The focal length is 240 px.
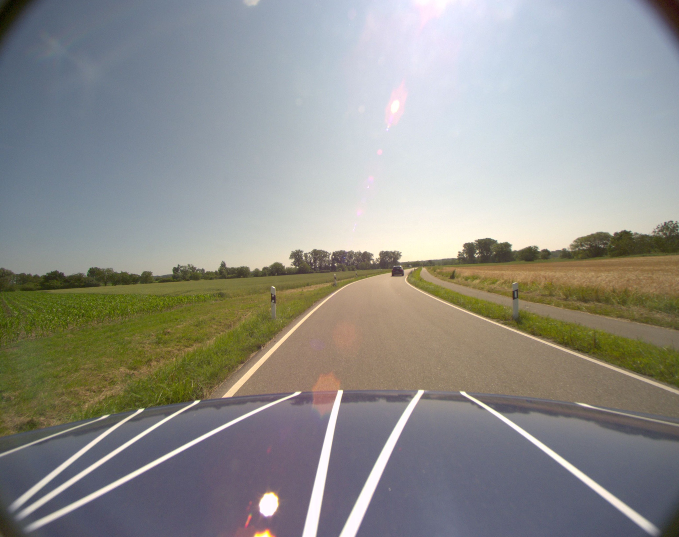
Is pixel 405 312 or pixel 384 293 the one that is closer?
pixel 405 312

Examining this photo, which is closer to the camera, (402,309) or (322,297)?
(402,309)

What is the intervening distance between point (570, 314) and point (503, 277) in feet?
41.1

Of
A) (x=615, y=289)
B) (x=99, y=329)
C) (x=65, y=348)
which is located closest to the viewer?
(x=65, y=348)

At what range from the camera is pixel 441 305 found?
10.2 m

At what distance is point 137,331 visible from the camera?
9.81 metres

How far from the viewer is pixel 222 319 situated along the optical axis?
11.8 m

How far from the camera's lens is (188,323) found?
11002 mm

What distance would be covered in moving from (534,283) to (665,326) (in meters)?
7.91

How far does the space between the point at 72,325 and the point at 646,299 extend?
23.8 metres

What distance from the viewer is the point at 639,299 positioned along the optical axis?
26.2ft

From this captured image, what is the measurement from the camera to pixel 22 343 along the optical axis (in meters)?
8.58

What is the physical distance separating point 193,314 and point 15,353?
6.31 metres

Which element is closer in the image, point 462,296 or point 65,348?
point 65,348

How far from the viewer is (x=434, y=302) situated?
37.0 feet

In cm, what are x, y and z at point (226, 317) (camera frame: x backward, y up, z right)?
(-1200, -234, -577)

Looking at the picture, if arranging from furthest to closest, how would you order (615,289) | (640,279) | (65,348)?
(640,279)
(615,289)
(65,348)

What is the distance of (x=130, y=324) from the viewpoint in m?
11.5

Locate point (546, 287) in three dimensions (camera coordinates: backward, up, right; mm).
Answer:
(-12309, -836, 10635)

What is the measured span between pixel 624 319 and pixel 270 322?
10.6m

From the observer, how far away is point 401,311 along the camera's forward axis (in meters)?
9.03

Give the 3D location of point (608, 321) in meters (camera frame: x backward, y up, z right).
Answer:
(-7.51, -1.57, 8.44)

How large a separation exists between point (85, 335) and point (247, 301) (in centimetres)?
889
